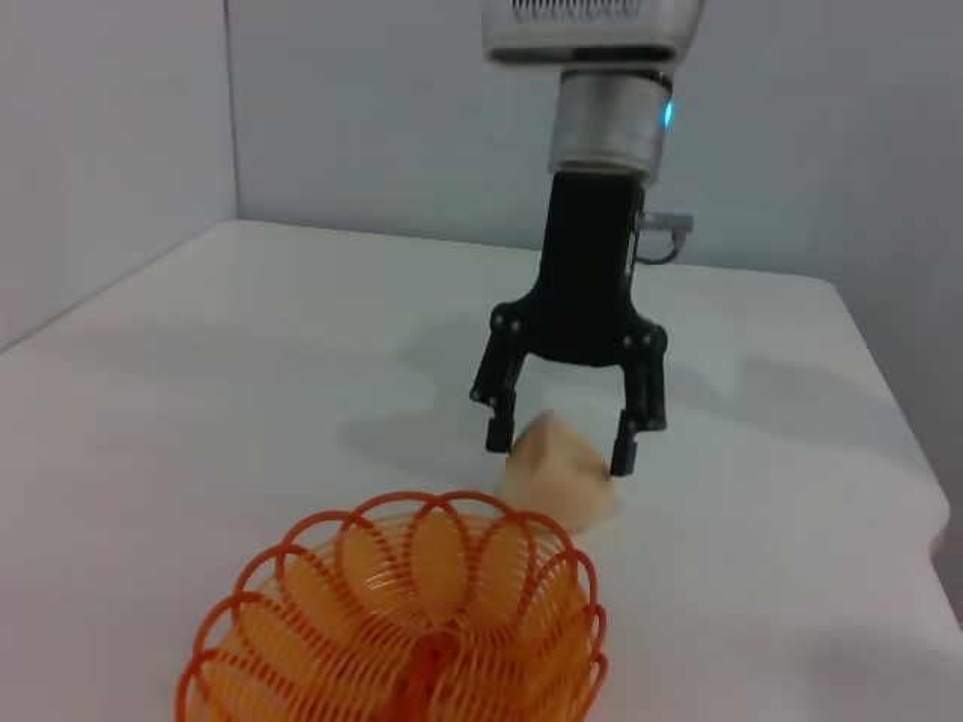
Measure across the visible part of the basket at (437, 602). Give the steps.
True span ≈ 13.1 cm
Edges: (215, 606), (601, 606)
Span in pixels = 601 - 215 = 386 px
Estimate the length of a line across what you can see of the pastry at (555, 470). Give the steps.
True span ≈ 5.8 cm
Edges: (511, 449), (616, 499)
Span in pixels = sqrt((616 - 511)^2 + (499 - 449)^2) = 116 px
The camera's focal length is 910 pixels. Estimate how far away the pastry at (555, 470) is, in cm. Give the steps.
Depth = focal length * true span / span in pixels = 910 * 5.8 / 116 = 45.5 cm
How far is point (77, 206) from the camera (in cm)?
65.4
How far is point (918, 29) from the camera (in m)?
0.74
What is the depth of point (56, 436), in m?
0.51
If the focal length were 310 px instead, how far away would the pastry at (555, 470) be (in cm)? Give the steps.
Depth = focal length * true span / span in pixels = 310 * 5.8 / 116 = 15.5 cm
